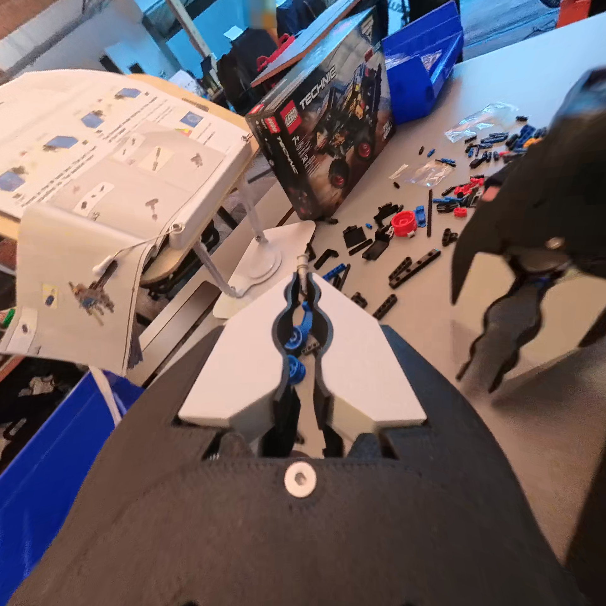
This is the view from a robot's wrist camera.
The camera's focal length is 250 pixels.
Is point 423,35 nearer to the point the photo was taken from than the bin at 423,65? Yes or no?
Answer:
No
Is the wheel hub at 404,223 nearer to the point the photo was taken from than the worktop at 410,321? Yes or no?
Answer:
No
Is the light grey pin at 301,262 nearer to the point the photo was taken from than the box at 328,131? Yes or no?
Answer:
Yes
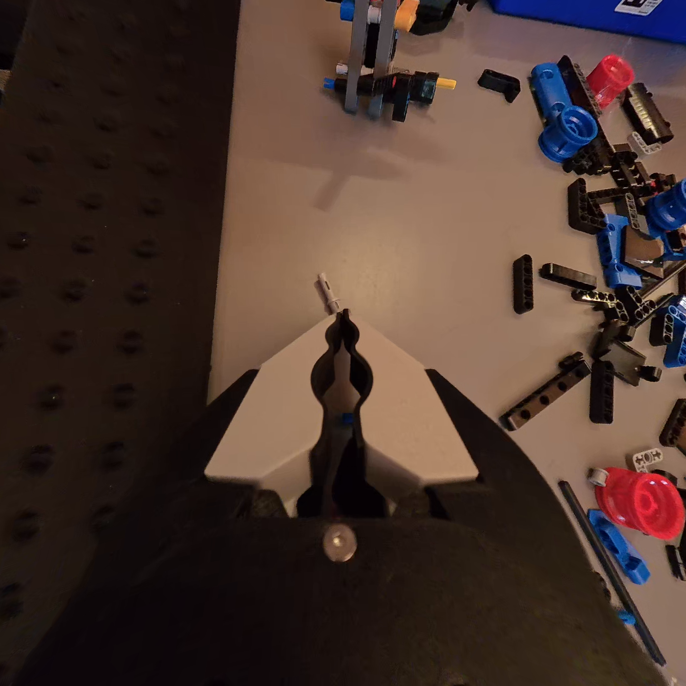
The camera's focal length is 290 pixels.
Is the small light grey pin at 328,293 nearer to the point the photo was taken from than point 262,92? Yes or no?
Answer:
Yes
Is the partly built assembly at 386,79 nearer to the point the photo was taken from than point 149,394? Yes or no?
Answer:
No
Is point 646,98 nearer to the point the photo was taken from than point 301,11? Yes or no?
Answer:
No
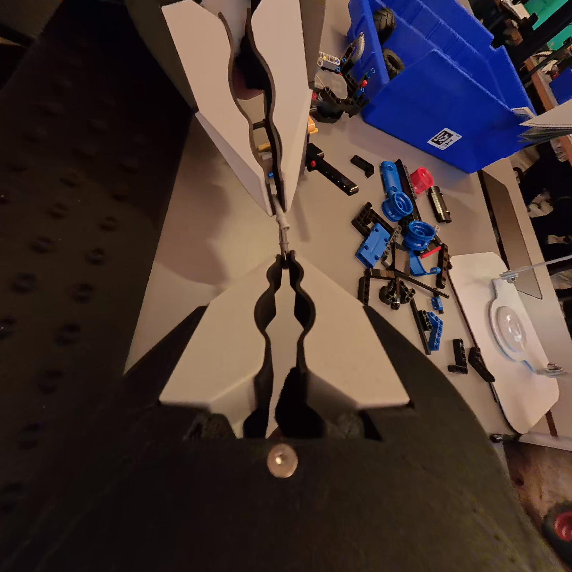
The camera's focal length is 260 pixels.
Is the dark pin at 284,240 nearer to the point the photo was taken from than the blue bin at 443,84? Yes or no?
Answer:
Yes
Is point 146,163 nearer to the point the photo was taken from than point 222,184? Yes or no?
Answer:
Yes
Is point 240,284 nearer to the point the photo was taken from than point 170,261? Yes or no?
Answer:
Yes
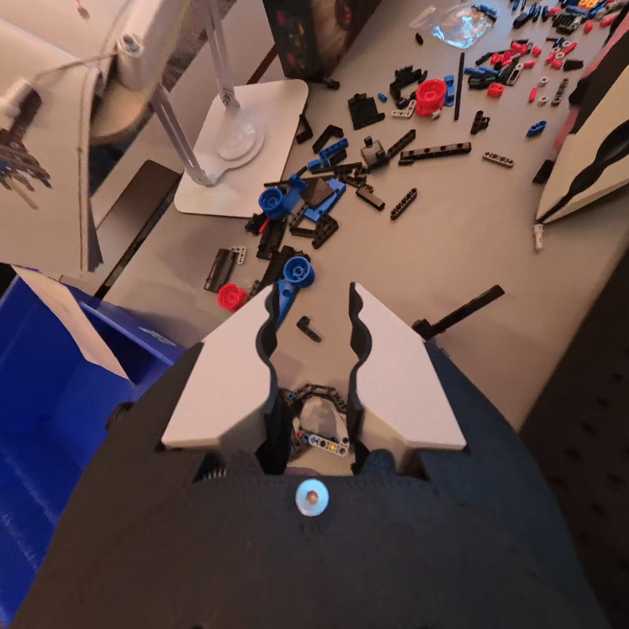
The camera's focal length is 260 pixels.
Is point 83,343 nearer to the point the photo was taken from than point 87,225? Yes or no?
Answer:
No
Is point 266,463 nearer to the point the photo was taken from than the blue wheel hub at 298,272? Yes or no?
Answer:
Yes
Is point 430,524 nearer to the point the photo was taken from than point 418,64? Yes or no?
Answer:
Yes
